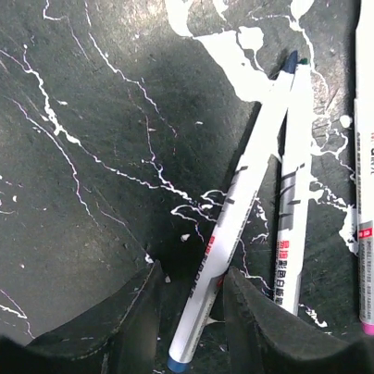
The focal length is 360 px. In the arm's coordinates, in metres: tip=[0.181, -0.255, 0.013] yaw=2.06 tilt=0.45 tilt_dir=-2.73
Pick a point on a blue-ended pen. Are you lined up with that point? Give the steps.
Blue-ended pen: pixel (225, 232)
Spot straight below the gripper: (190, 270)
Offset right in the picture ≈ 0.013 m
Offset up in the picture ≈ 0.022 m
Picture right, in the arm's axes = (cos(yaw), sin(yaw)) = (cos(2.06), sin(2.06)) = (-0.470, 0.883)
Picture up, in the arm's axes = (-sin(yaw), cos(yaw)) = (-0.883, -0.470)
Move = offset right · picture right + offset up · picture up = 0.013 · (-0.470, 0.883) + 0.022 · (-0.883, -0.470) = (-0.026, 0.001) m
Goal = tip + move = (0.181, -0.255) + (-0.026, 0.001) = (0.155, -0.254) m
Length of the move = √((-0.026)² + 0.001²) = 0.026 m
Lined up (within 0.02 m)? 0.026 ≥ 0.02, so no
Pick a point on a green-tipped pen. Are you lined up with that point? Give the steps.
Green-tipped pen: pixel (293, 205)
Spot straight below the gripper: (190, 270)
Offset right in the picture ≈ 0.037 m
Offset up in the picture ≈ 0.031 m
Picture right, in the arm's axes = (cos(yaw), sin(yaw)) = (cos(2.06), sin(2.06)) = (-0.470, 0.883)
Picture up, in the arm's axes = (-sin(yaw), cos(yaw)) = (-0.883, -0.470)
Move = offset right · picture right + offset up · picture up = 0.037 · (-0.470, 0.883) + 0.031 · (-0.883, -0.470) = (-0.045, 0.018) m
Goal = tip + move = (0.181, -0.255) + (-0.045, 0.018) = (0.136, -0.237) m
Length of the move = √((-0.045)² + 0.018²) = 0.048 m
Lined up (within 0.02 m)? 0.048 ≥ 0.02, so no
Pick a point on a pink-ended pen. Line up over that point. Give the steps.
Pink-ended pen: pixel (368, 185)
Spot straight below the gripper: (190, 270)
Offset right in the picture ≈ 0.063 m
Offset up in the picture ≈ 0.039 m
Picture right, in the arm's axes = (cos(yaw), sin(yaw)) = (cos(2.06), sin(2.06)) = (-0.470, 0.883)
Picture up, in the arm's axes = (-sin(yaw), cos(yaw)) = (-0.883, -0.470)
Move = offset right · picture right + offset up · picture up = 0.063 · (-0.470, 0.883) + 0.039 · (-0.883, -0.470) = (-0.064, 0.037) m
Goal = tip + move = (0.181, -0.255) + (-0.064, 0.037) = (0.117, -0.218) m
Length of the move = √((-0.064)² + 0.037²) = 0.074 m
Lined up before moving (within 0.02 m)? 0.074 ≥ 0.02, so no
